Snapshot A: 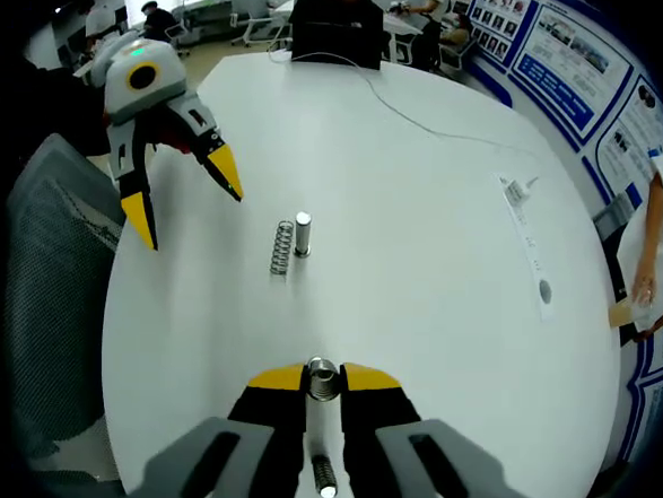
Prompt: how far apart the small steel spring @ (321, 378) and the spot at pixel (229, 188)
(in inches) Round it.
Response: My estimate is 6 in.

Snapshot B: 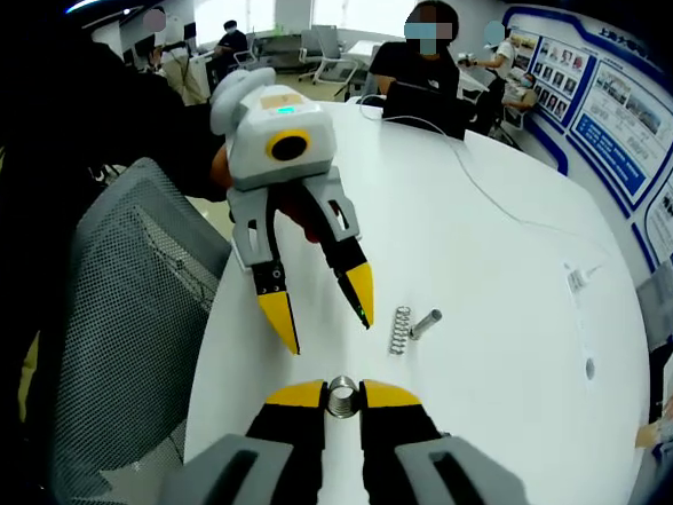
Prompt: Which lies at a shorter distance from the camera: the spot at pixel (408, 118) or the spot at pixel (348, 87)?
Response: The nearer one is the spot at pixel (408, 118).

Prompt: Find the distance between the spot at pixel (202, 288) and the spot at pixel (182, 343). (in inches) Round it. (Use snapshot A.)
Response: Somewhere around 2 in.

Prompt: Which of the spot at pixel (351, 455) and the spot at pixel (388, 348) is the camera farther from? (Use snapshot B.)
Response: The spot at pixel (388, 348) is deeper.

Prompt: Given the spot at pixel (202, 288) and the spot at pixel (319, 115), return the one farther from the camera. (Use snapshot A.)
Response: That would be the spot at pixel (319, 115).

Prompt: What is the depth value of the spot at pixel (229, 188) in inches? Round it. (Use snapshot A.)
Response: Close to 7 in.

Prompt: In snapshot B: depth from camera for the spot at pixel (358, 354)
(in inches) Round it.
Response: About 9 in from the camera.

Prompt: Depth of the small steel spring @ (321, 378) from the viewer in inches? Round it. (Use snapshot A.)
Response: 4 in, roughly.

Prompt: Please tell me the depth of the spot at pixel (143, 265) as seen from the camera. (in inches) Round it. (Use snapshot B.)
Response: About 7 in.

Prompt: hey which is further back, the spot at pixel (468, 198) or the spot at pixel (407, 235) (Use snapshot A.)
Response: The spot at pixel (468, 198) is the more distant one.

